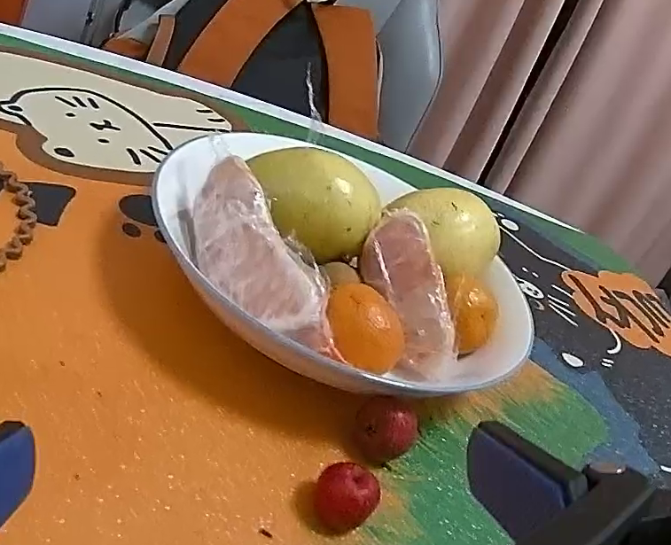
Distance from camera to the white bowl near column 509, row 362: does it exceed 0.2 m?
yep
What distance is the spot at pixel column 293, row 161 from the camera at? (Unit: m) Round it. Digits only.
0.32
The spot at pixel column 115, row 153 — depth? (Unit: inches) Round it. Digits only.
15
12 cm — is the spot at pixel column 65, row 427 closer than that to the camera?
nope
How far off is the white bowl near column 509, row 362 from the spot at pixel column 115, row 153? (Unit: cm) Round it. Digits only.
26
